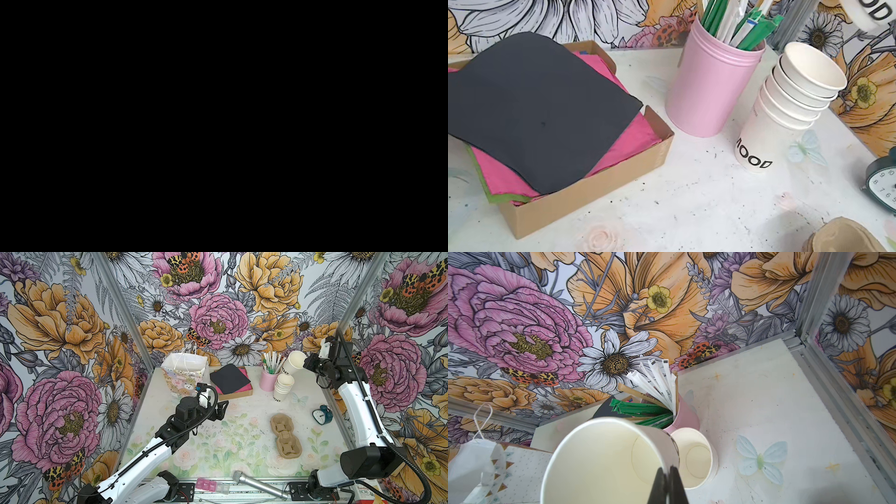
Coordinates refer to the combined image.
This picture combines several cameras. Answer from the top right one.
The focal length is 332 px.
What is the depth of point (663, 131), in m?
0.443
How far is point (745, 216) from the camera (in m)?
0.448
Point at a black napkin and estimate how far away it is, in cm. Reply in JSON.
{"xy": [528, 111], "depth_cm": 37.4}
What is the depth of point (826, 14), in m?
0.812
